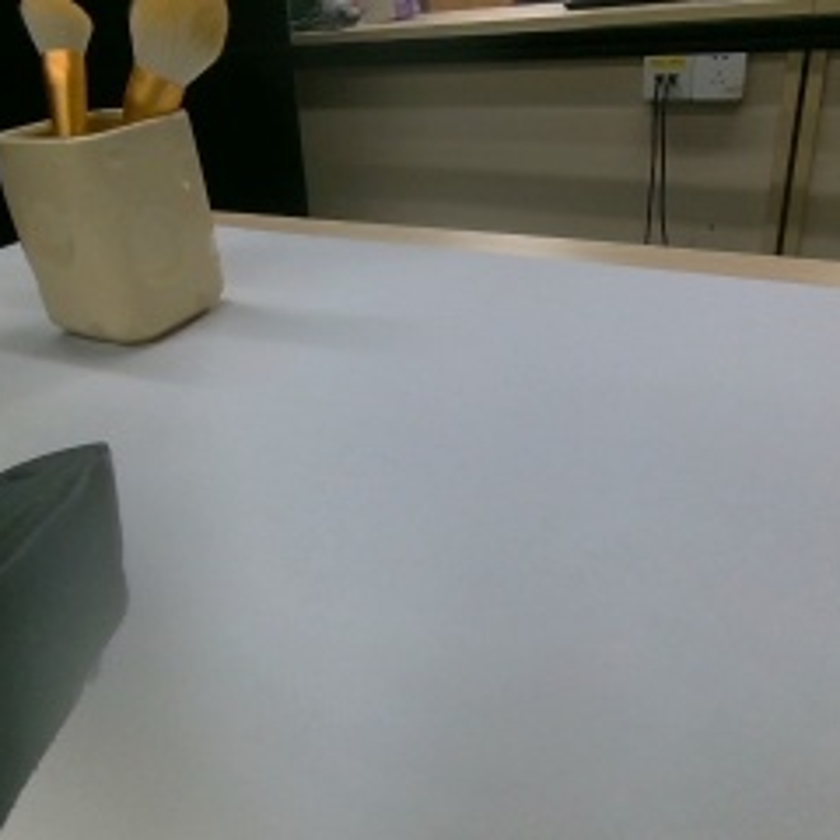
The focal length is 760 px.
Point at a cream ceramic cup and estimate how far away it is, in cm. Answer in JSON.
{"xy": [103, 190], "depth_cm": 36.3}
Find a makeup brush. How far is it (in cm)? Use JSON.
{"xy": [187, 40], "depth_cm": 36.8}
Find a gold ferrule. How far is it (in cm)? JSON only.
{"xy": [61, 61], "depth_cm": 37.3}
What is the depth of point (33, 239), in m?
0.39
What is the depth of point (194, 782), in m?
0.18
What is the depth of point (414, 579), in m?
0.23
